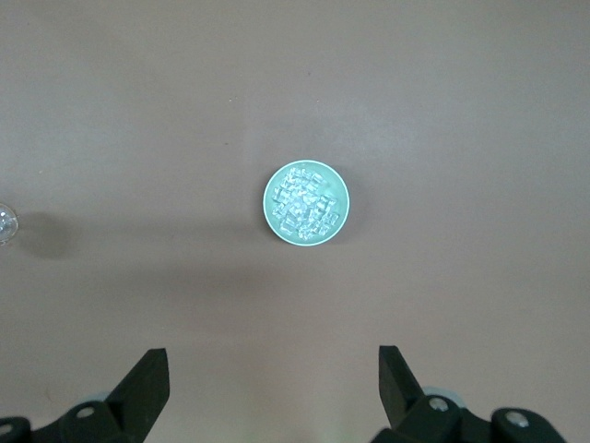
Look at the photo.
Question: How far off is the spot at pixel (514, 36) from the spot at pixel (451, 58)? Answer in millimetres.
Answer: I get 105 mm.

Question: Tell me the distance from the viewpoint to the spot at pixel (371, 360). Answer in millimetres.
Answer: Roughly 649 mm from the viewpoint.

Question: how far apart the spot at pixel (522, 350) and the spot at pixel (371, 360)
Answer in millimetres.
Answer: I get 275 mm.

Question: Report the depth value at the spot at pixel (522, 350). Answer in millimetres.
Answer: The spot at pixel (522, 350) sits about 645 mm away.

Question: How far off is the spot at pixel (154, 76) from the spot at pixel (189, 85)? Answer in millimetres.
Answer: Around 59 mm, point to point.

